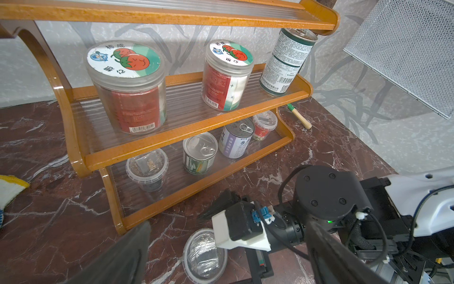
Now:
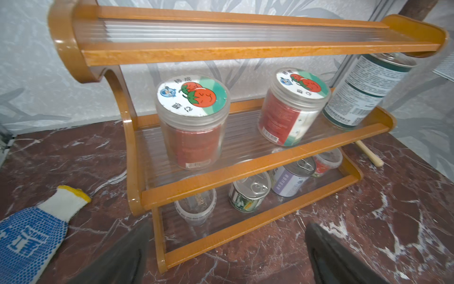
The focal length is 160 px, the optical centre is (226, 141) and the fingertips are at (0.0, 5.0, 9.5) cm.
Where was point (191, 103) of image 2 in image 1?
[123, 66]
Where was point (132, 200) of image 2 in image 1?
[74, 163]
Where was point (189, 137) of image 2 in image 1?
[127, 99]
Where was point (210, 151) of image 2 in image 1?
[152, 114]
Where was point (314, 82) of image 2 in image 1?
[242, 52]
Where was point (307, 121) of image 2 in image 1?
[238, 87]
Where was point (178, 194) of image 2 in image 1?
[123, 154]
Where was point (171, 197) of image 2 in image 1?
[116, 157]
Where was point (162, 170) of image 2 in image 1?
[107, 138]
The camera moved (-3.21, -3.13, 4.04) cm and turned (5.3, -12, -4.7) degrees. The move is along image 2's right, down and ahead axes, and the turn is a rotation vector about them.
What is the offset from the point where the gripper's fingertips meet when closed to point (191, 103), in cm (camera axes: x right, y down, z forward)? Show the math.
Same point in image 1: (123, 66)
Lens distortion: small, but non-square pixels can throw off triangulation
Depth by eye ≈ 16.6 cm
Right of the camera ≈ -3.6 cm
Down from the camera ≈ -3.7 cm
Offset = (right, down, depth) - fingertips = (-3.6, -3.7, 16.6) - (0.0, 5.0, 9.5) = (-3.6, -8.7, 7.1) cm
Would the fingertips close on that exact spot? no
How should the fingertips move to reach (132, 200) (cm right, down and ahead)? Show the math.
Same point in image 1: (74, 163)
Lens distortion: small
Without the rotation = (74, 163) rotated by (-5.3, 12, 4.7) degrees = (125, 164)
Parallax in y = 164 - 200 = -36 px
Pixels from centre = 164 - 141 = 23 px
Depth = (focal length · move down - pixels from centre · move ahead) / parallax = (160 · (-3.13) - 23 · 4.04) / (-36) = (-500.8 - 92.92) / (-36) = -593.72 / (-36) = 16.5 cm
Right of the camera ≈ -9.8 cm
Down from the camera ≈ 5.8 cm
Offset = (right, down, depth) - fingertips = (-9.8, 5.8, 16.5) - (0.0, 5.0, 9.5) = (-9.8, 0.8, 7.0) cm
Would the fingertips close on that exact spot? no
